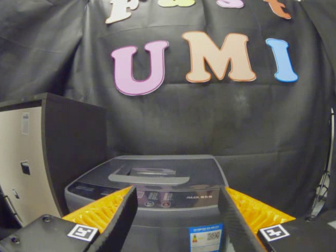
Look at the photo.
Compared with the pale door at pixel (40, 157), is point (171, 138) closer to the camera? no
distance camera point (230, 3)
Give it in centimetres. 69.0 centimetres
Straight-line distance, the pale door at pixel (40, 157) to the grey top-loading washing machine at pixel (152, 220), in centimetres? 28.9 centimetres
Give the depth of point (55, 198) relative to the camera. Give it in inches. 12.1 inches
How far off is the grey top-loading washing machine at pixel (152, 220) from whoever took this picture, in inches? 10.7 inches
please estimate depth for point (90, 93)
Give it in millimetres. 823 millimetres
